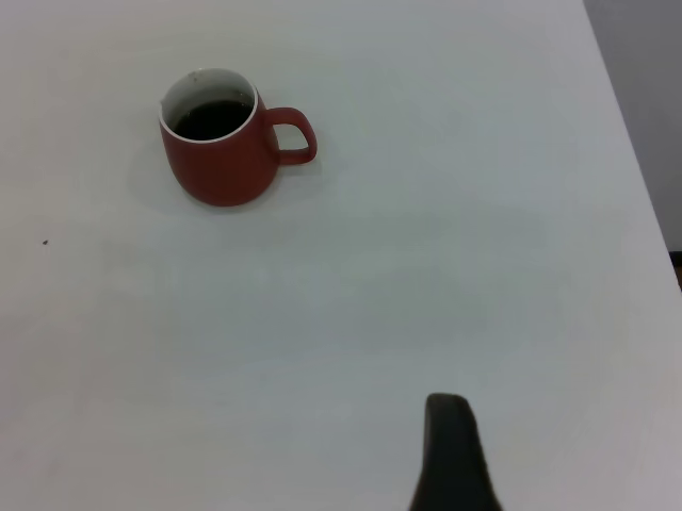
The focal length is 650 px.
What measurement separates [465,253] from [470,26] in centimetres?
28.1

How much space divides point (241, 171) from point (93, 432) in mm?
231

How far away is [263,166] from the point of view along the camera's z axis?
21.90 inches

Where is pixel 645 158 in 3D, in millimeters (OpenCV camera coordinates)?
(475, -158, 1002)

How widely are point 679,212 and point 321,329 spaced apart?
0.88m

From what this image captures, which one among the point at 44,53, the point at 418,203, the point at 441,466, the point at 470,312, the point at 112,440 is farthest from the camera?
the point at 44,53

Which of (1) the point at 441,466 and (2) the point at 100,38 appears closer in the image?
(1) the point at 441,466

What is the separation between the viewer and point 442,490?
3.64 inches

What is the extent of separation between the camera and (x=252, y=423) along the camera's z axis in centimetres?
48.0

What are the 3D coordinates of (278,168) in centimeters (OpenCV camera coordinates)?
(-5.2, -8.5, 59.5)

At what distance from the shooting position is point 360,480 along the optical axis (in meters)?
0.46

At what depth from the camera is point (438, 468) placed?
10.0 centimetres

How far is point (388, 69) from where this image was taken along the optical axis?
65.9 centimetres

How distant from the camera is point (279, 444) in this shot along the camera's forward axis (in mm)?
473

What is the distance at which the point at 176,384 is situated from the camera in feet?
1.62

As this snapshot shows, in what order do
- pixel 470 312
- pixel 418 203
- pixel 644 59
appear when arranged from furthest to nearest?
pixel 644 59, pixel 418 203, pixel 470 312

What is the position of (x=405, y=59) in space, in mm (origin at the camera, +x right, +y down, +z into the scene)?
(72, -207, 666)

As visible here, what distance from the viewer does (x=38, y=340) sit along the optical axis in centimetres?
51.4

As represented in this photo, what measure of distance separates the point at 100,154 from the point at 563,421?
1.504ft

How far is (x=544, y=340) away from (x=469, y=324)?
5.8 centimetres

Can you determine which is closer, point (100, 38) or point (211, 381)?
point (211, 381)

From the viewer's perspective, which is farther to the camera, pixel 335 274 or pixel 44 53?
pixel 44 53

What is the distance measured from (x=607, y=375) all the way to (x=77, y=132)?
51.2 centimetres
